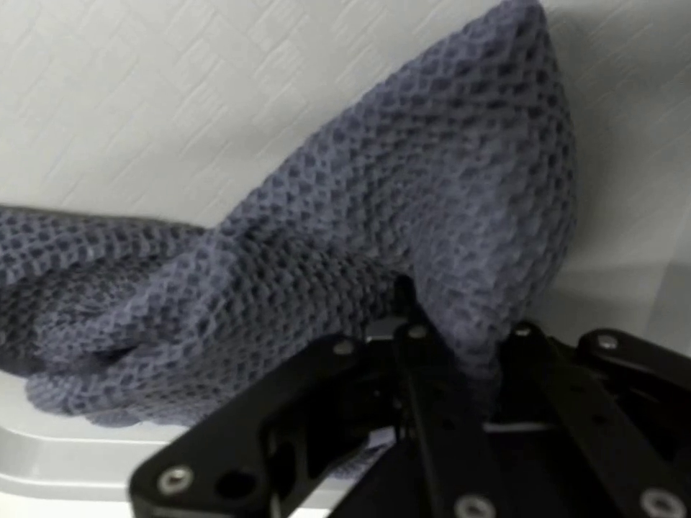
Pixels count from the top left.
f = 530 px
Roughly how far is the spot at (590, 24) from the dark grey waffle-weave cloth seen at (339, 208) in the actual scene, in m? Round it. 0.08 m
Is the spot at (173, 233) set back farther from the camera than the spot at (355, 216)? yes
In this picture, how far from the camera is the dark grey waffle-weave cloth seen at (339, 208), in m? Round it. 0.14 m
What's the z-distance of the spot at (151, 72) from the camera, in m? Round it. 0.15 m
Please estimate how far the spot at (355, 216) lies from the spot at (151, 72). Report lengths in m. Round it. 0.07 m
Please report the distance between the lens and the spot at (656, 147). Report lengths in m. Round it. 0.15 m
The spot at (656, 147) and the spot at (618, 228): distance, in m? Round it. 0.03 m
